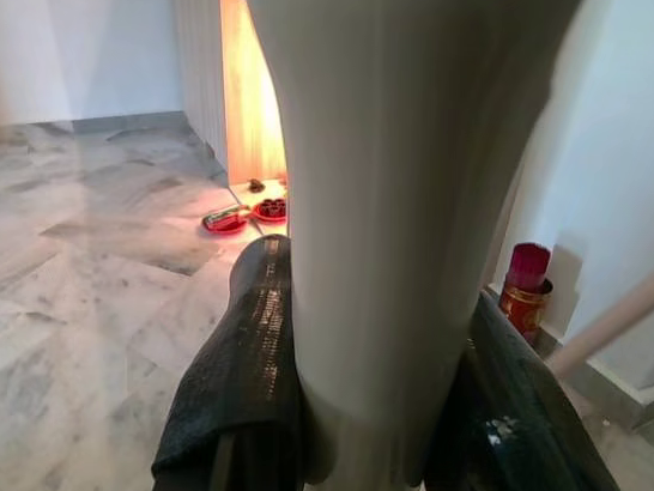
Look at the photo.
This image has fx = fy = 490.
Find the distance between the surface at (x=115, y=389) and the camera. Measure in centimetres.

106.1 centimeters

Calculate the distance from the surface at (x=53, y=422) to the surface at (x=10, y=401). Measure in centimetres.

12.4 centimeters

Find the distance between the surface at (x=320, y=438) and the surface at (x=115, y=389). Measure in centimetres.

114.0 centimeters

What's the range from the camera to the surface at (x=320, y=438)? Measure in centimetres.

6.5 centimeters

